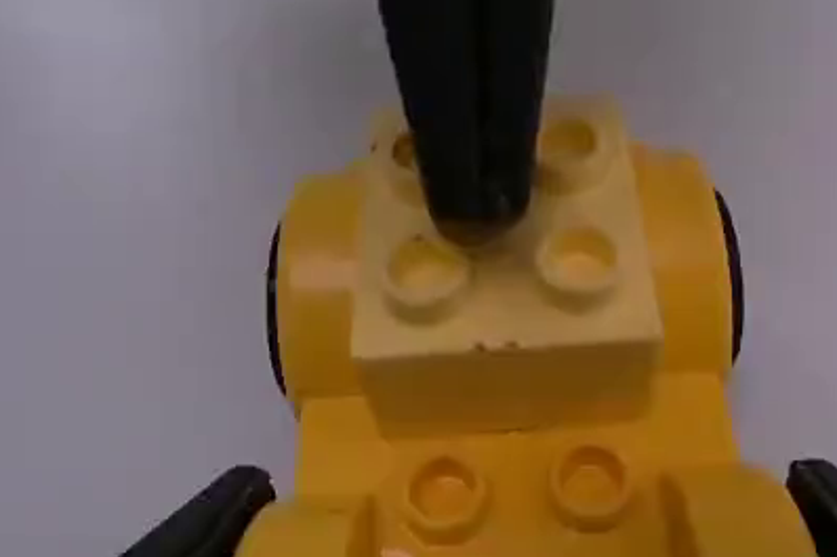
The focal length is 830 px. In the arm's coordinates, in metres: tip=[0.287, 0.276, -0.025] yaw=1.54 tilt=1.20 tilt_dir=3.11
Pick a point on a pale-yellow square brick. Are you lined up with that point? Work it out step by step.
Pale-yellow square brick: at (505, 331)
Where the gripper would land if lowered straight down: (538, 511)
Offset right in the picture ≈ -0.002 m
Offset up in the picture ≈ 0.011 m
Picture right, in the arm's axes = (cos(yaw), sin(yaw)) = (cos(1.54), sin(1.54)) = (0.031, 1.000)
Picture up, in the arm's axes = (-sin(yaw), cos(yaw)) = (-1.000, 0.031)
Move = offset right × picture right + offset up × picture up = -0.002 × (0.031, 1.000) + 0.011 × (-1.000, 0.031) = (-0.011, -0.002) m
Target = tip + move = (0.287, 0.276) + (-0.011, -0.002) = (0.276, 0.274) m
Distance to move = √((-0.011)² + (-0.002)²) = 0.011 m
Lined up (within 0.02 m)? 0.011 < 0.02, so yes
